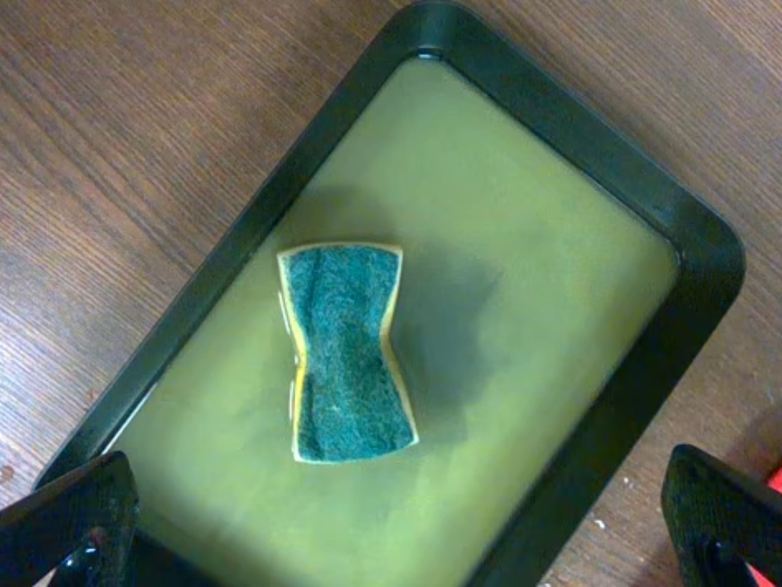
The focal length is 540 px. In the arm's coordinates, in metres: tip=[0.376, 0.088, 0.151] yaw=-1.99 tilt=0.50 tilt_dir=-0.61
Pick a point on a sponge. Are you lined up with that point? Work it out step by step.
Sponge: at (353, 415)
Where the gripper would land: (368, 379)
Offset right in the picture ≈ -0.006 m
Offset up in the picture ≈ -0.015 m
Picture right, in the arm's axes = (cos(yaw), sin(yaw)) = (cos(-1.99), sin(-1.99)) = (-0.407, -0.913)
Picture up, in the arm's axes = (-sin(yaw), cos(yaw)) = (0.913, -0.407)
Move = offset right × picture right + offset up × picture up = -0.006 × (-0.407, -0.913) + (-0.015) × (0.913, -0.407) = (-0.011, 0.012) m
Target = tip + move = (0.376, 0.088) + (-0.011, 0.012) = (0.365, 0.100) m
Length of the move = √((-0.011)² + 0.012²) = 0.016 m
Lined up (within 0.02 m)? 0.016 < 0.02, so yes
